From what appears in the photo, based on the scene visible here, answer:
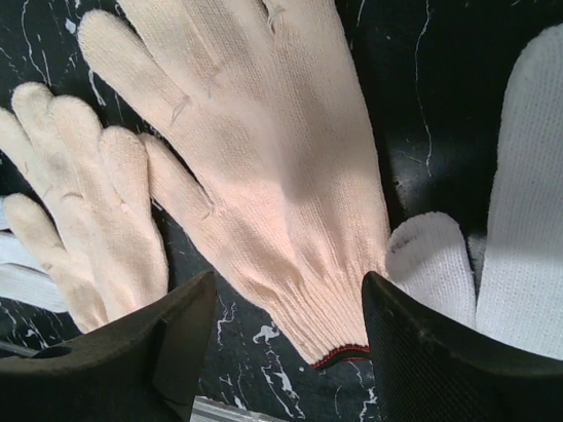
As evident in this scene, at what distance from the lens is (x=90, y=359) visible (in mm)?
65

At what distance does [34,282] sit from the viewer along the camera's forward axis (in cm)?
31.5

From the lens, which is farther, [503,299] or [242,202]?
[242,202]

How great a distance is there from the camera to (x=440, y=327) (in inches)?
3.44

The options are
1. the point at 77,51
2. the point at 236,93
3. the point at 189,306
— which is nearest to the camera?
the point at 189,306

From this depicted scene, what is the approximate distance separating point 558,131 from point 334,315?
4.56 inches

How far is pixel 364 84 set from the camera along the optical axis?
5.83 inches

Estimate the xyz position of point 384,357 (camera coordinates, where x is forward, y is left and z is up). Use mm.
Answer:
(108, -28, -40)

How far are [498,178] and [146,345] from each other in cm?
11.9

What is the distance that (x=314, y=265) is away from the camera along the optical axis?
6.84 inches

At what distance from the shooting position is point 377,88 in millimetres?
146

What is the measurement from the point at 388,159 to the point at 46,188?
0.216m

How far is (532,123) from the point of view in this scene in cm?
12.3

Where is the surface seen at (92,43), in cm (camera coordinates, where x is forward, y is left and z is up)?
(19.2, 8.7, 7.8)

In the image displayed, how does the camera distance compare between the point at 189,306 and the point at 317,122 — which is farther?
the point at 317,122

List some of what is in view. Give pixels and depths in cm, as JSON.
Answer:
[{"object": "cream glove", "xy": [264, 150], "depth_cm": 16.9}]

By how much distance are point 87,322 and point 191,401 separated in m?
0.213

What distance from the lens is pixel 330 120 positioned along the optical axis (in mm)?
150
